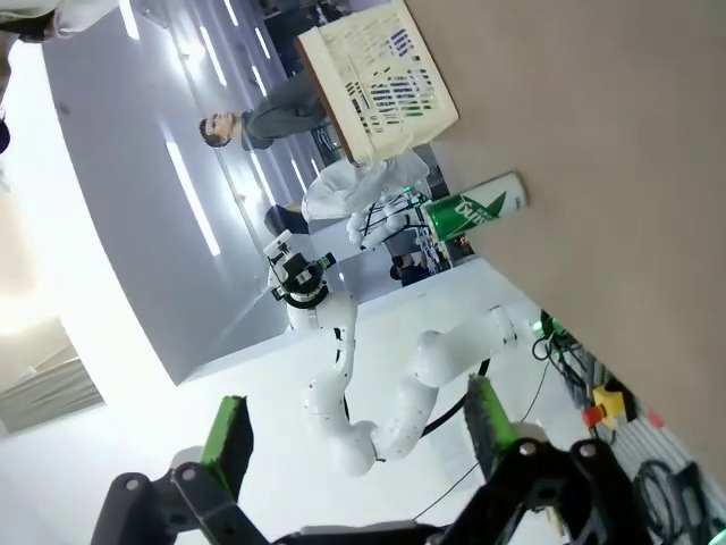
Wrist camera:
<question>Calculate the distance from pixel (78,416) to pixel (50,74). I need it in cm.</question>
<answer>226.5 centimeters.</answer>
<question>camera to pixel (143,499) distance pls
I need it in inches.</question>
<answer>3.0 inches.</answer>
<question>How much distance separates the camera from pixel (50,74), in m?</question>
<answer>1.712 meters.</answer>
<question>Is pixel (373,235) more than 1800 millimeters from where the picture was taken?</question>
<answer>Yes.</answer>
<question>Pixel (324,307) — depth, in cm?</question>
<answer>99.9 centimeters.</answer>
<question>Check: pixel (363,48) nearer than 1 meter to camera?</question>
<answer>Yes.</answer>
